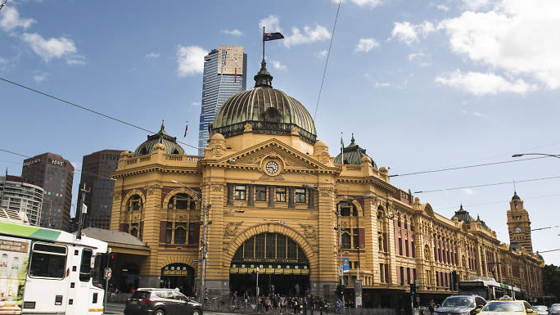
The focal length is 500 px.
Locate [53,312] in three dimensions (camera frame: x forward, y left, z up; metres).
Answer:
(16.23, 7.37, -5.04)

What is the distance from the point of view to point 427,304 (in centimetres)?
6370

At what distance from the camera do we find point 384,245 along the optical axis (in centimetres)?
5921

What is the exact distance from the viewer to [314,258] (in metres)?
50.6

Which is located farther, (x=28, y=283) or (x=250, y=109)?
(x=250, y=109)

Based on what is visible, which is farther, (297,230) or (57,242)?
(297,230)

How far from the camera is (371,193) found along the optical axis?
56.8 metres

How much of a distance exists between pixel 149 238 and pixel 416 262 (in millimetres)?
37149

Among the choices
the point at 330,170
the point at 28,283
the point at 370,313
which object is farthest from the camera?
the point at 330,170

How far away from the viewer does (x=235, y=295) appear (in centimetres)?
4511

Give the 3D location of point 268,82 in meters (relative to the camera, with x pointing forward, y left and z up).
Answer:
(66.91, 1.49, 10.17)

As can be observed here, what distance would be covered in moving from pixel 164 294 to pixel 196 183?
28030 mm

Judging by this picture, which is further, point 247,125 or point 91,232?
point 247,125

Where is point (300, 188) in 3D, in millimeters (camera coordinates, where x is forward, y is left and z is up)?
(52969, -2233, -3324)

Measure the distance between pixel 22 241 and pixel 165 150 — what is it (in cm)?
4535

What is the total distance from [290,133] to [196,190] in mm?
13022

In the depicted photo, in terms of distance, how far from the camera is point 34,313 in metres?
15.7

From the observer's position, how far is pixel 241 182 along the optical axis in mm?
51226

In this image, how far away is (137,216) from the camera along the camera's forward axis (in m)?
54.0

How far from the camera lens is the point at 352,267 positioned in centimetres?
5475

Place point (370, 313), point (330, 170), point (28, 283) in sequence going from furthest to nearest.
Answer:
point (330, 170) > point (370, 313) > point (28, 283)

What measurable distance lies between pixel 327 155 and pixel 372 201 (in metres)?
7.80

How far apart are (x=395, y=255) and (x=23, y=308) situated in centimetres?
5117
